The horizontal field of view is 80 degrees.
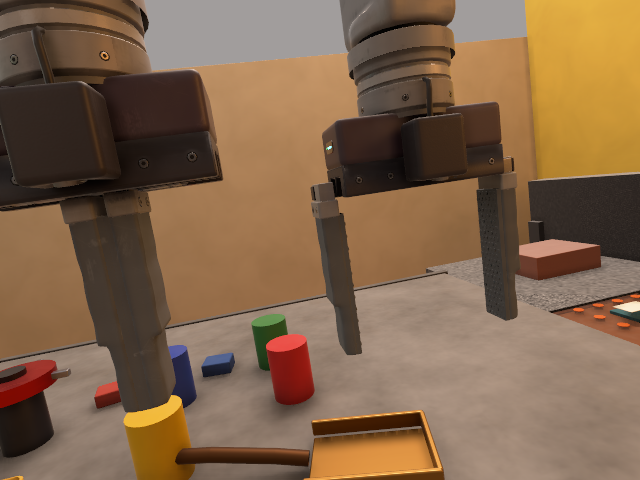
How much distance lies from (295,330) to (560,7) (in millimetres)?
3117

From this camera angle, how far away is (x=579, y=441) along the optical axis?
1.269ft

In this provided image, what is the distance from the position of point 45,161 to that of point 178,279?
2709mm

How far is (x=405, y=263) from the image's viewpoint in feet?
9.80

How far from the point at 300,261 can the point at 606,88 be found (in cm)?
232.1

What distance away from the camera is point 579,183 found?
2.26 metres

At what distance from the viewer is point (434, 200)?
2.98 m

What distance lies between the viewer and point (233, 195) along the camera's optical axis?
2.69 metres

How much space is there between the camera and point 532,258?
1.94 meters

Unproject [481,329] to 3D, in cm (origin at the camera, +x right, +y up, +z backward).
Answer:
(29.2, -16.2, -68.5)

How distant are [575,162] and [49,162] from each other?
3.30m

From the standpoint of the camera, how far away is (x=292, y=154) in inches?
107.73

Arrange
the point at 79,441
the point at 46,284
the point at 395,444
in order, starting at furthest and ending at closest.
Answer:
the point at 46,284 → the point at 79,441 → the point at 395,444

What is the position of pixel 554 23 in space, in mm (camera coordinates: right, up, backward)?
(1687, 1557, -2722)

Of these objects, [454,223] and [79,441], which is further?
[454,223]

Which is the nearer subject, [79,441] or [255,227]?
[79,441]

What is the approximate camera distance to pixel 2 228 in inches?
96.05

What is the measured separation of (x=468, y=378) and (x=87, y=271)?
20.08 inches

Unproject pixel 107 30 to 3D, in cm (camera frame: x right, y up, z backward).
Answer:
(-9.0, 8.9, -16.0)

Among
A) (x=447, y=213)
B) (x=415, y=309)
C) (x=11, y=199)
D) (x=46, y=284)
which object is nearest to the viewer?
(x=11, y=199)

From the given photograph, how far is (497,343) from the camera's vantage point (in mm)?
623

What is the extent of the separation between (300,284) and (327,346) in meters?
2.14

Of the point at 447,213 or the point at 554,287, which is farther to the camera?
the point at 447,213
